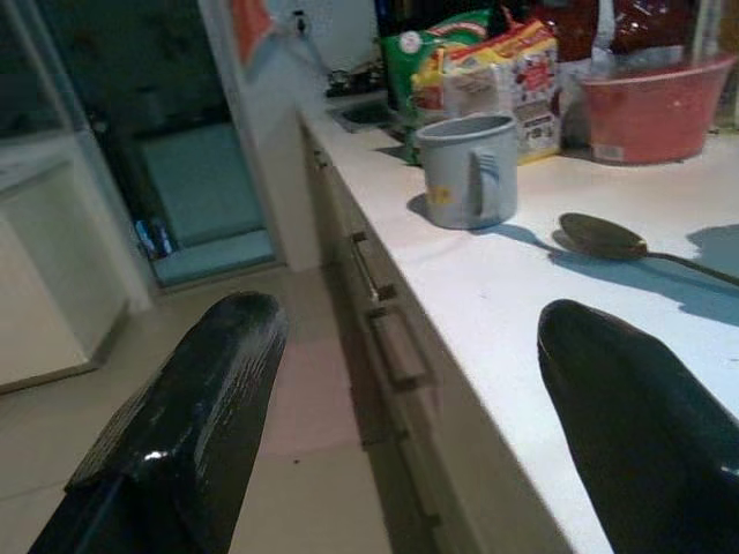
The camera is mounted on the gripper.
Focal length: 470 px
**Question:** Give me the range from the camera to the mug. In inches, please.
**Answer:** Somewhere near 14.6 in.

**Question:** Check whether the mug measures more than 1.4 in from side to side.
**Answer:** yes

